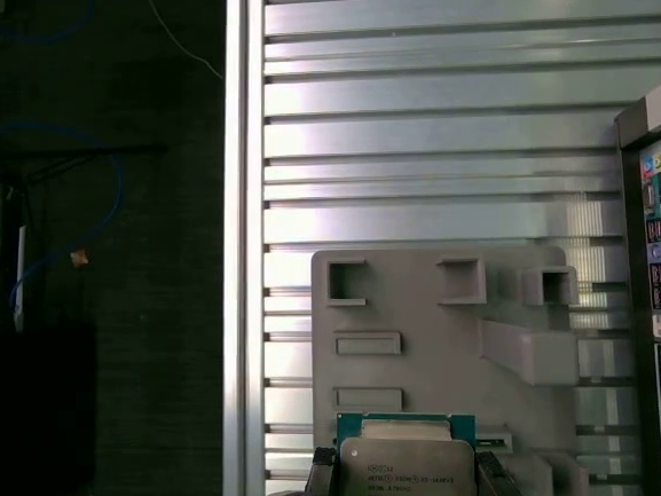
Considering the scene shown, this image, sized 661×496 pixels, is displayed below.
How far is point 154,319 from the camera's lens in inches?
54.25

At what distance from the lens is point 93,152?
4.662 feet

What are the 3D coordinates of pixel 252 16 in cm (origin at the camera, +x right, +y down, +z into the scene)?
(-7.6, -22.7, 44.4)

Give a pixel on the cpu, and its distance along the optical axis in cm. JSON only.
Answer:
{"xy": [407, 466], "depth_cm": 14.8}

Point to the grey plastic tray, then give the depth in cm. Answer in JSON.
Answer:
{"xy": [447, 349], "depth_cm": 39.1}

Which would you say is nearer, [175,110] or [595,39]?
[595,39]

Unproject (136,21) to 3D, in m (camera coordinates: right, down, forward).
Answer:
(-0.620, -0.727, 1.451)

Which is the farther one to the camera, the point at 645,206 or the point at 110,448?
the point at 110,448

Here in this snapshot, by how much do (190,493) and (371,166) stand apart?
131.3 centimetres

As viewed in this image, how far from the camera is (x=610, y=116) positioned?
399 mm

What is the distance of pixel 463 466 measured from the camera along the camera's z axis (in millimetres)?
146

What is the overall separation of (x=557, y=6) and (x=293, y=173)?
0.285m

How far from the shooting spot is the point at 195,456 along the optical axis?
4.420ft

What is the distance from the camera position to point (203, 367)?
4.462 feet

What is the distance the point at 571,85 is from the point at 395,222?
0.200 meters

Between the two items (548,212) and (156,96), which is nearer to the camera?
(548,212)

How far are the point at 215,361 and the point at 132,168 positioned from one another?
64.9 cm

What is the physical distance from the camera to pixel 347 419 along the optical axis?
17.5 cm

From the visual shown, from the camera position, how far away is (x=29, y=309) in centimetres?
138.7
